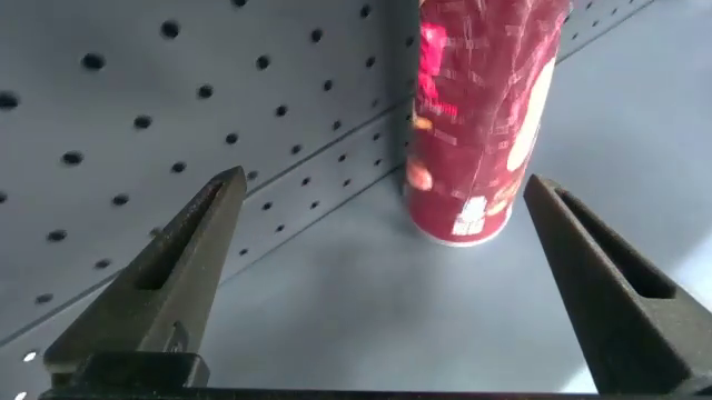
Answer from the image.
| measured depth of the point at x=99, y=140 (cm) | 12 |
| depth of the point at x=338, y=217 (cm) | 23 |
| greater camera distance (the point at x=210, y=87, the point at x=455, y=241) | point at x=455, y=241 |
